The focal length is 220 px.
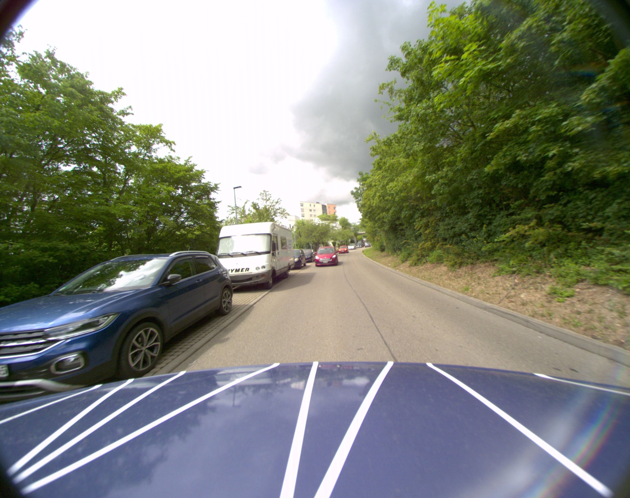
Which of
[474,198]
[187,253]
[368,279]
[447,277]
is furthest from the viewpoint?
[187,253]

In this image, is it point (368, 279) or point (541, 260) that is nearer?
point (541, 260)

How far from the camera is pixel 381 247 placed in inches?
890

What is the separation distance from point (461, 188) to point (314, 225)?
88.9 ft

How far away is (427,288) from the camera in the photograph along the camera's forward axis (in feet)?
25.3

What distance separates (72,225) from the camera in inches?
275

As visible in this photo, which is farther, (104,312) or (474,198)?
(474,198)

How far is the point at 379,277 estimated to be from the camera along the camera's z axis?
11.4 m

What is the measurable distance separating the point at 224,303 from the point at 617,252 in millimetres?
7461

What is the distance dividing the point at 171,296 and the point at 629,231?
7493 mm

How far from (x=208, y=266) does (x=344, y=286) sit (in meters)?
5.74

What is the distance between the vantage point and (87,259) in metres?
7.03

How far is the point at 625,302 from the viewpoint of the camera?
330 centimetres

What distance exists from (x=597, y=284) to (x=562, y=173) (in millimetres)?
2113

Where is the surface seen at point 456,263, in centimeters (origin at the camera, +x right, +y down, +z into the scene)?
(498, 44, 785)

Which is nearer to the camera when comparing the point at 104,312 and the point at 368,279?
the point at 104,312

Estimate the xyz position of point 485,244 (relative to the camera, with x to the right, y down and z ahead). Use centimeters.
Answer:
(529, -20, 692)

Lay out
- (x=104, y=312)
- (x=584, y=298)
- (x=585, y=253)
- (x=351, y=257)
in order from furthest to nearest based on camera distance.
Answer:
(x=351, y=257)
(x=585, y=253)
(x=584, y=298)
(x=104, y=312)

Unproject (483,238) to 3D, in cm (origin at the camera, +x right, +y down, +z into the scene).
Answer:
(512, -40, 676)

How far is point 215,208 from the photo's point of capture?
13.5 meters

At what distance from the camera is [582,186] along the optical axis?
3937 mm

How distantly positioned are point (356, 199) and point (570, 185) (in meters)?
13.9

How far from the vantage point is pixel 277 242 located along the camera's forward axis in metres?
9.78
